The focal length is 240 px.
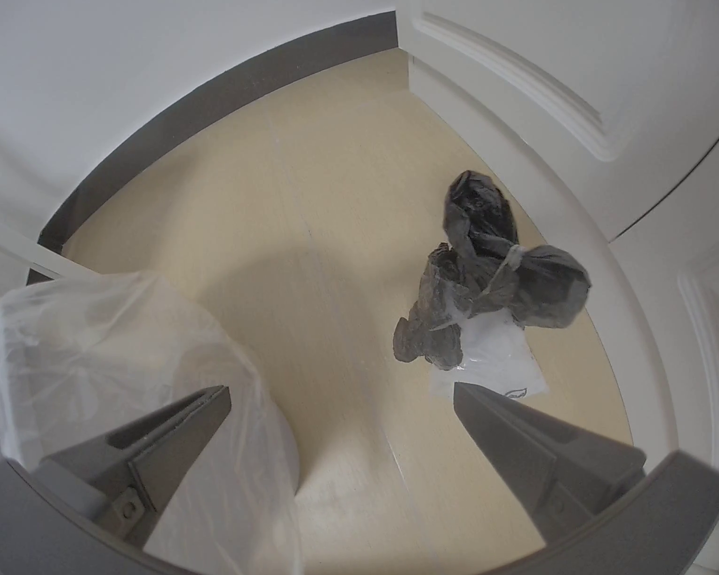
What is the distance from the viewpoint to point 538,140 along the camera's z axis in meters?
0.180

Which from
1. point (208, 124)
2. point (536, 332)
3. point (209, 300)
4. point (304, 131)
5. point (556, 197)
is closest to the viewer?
point (556, 197)

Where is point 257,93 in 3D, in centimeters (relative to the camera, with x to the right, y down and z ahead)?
(-22.5, -43.7, 41.9)

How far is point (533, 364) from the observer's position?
0.581ft

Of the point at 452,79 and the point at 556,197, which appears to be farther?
the point at 452,79

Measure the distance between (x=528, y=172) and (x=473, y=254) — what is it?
212mm

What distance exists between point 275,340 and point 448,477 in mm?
236

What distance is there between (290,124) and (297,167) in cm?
12.5

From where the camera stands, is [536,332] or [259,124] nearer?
[536,332]

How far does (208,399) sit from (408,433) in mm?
208

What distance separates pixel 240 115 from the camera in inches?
16.65

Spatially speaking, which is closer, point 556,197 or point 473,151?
point 556,197

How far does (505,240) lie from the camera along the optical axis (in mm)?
100

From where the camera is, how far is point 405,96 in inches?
14.28

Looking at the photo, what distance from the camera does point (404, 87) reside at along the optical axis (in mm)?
372

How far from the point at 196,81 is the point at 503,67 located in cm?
55.8

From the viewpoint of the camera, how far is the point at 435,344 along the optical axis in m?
0.168

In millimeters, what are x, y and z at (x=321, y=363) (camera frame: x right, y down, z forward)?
(-40, 82, 255)

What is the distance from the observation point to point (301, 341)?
0.265 m

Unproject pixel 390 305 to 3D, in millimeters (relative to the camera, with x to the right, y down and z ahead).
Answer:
(33, 19, 263)

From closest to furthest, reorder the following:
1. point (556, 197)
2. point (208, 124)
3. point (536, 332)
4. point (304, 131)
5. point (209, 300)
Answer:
1. point (556, 197)
2. point (536, 332)
3. point (209, 300)
4. point (304, 131)
5. point (208, 124)

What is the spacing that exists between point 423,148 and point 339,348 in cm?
29.8

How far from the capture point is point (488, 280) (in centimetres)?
11.2
